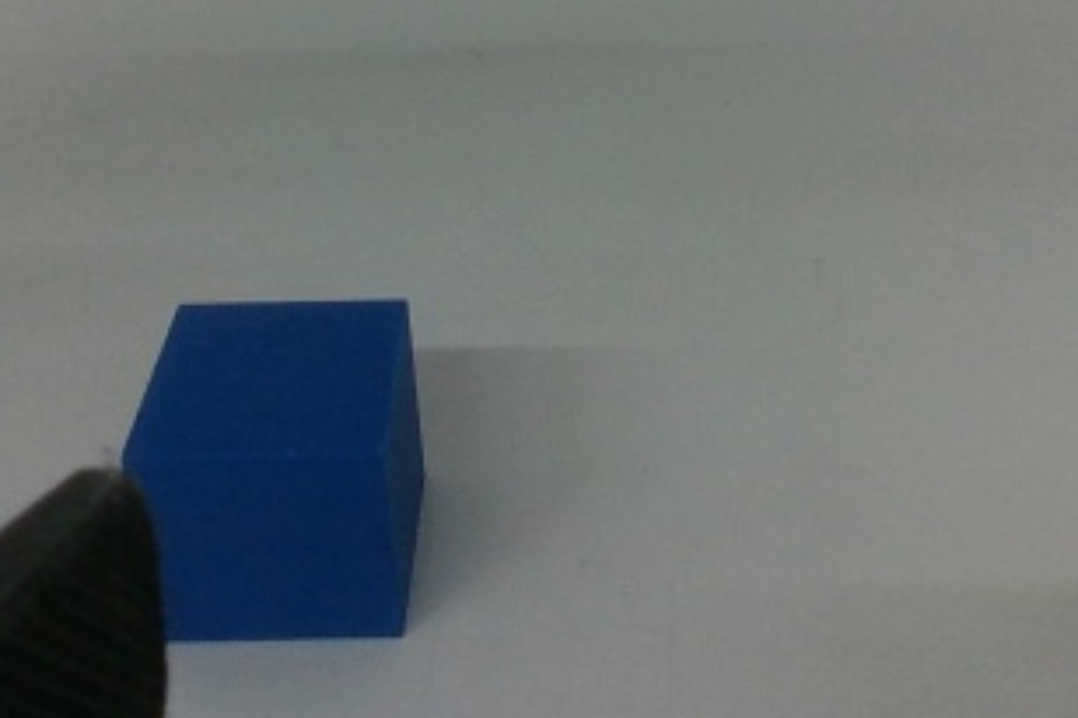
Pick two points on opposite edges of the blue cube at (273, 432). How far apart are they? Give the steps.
Actual size ≈ 6.7 cm
Edges: (273, 302), (273, 639)
Size in pixels = 639 - 302 = 337 px
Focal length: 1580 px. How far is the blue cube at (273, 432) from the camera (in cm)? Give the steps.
Depth = focal length × actual size / size in pixels = 1580 × 6.7 / 337 = 31.4 cm
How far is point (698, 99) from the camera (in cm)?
51.3
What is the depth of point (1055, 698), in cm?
30.0
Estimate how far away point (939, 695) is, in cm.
30.1
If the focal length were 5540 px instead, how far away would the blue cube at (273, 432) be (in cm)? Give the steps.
Depth = focal length × actual size / size in pixels = 5540 × 6.7 / 337 = 110.1 cm
